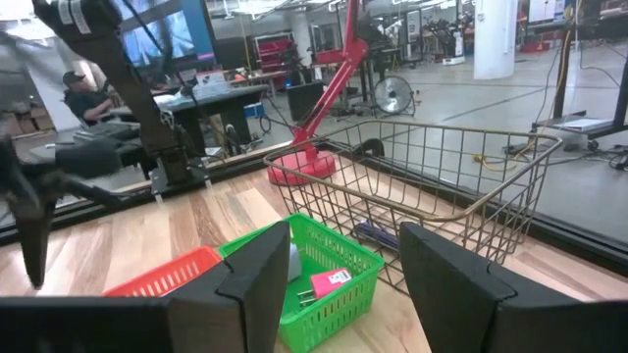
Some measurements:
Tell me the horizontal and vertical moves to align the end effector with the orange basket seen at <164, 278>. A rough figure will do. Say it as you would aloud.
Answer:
One hundred seventy-two millimetres to the left and one hundred sixty-four millimetres down.
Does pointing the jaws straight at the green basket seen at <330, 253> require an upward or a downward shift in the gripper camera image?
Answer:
Down.
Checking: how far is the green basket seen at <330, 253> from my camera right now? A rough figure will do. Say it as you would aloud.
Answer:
Three hundred sixty-eight millimetres.
